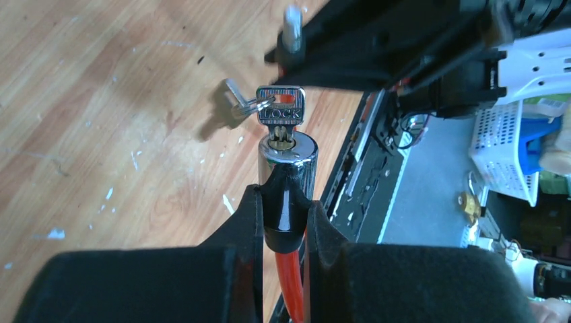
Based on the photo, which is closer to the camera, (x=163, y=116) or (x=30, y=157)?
(x=30, y=157)

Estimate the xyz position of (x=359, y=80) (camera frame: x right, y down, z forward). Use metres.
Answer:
(0.047, -0.057, 0.197)

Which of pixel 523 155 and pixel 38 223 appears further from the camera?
pixel 523 155

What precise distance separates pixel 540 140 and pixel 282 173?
0.870 m

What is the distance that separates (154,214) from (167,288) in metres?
0.236

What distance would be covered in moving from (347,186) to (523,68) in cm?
26.2

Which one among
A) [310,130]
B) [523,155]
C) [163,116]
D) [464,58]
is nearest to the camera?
[464,58]

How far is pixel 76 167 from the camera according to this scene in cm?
20.8

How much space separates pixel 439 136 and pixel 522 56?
27.2 centimetres

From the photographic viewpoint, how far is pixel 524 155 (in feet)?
2.317

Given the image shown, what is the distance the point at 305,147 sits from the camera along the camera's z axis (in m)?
0.116

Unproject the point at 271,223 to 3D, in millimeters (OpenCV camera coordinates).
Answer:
(-7, 21, 103)

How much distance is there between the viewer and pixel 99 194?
0.712 feet

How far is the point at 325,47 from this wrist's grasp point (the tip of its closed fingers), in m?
0.090

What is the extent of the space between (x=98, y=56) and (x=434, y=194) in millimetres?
599

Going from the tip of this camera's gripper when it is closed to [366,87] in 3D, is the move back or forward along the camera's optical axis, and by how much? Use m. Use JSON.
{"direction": "forward", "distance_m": 0.056}

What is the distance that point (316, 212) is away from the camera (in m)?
0.116

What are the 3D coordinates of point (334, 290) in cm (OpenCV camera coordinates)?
(0.5, 1.5, 3.4)

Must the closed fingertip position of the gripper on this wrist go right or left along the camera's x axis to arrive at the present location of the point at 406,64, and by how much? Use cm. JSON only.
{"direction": "right", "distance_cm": 6.7}

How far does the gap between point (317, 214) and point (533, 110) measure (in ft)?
2.591

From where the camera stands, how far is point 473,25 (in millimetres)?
132

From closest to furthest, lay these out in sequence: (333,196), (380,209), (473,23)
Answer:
(473,23) < (333,196) < (380,209)

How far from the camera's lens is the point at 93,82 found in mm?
214

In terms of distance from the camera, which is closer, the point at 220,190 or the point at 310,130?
the point at 220,190

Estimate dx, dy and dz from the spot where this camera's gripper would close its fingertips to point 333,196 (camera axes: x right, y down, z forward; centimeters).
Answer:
(5.9, 2.5, 24.6)

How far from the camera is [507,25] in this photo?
121 millimetres

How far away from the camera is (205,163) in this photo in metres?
0.273
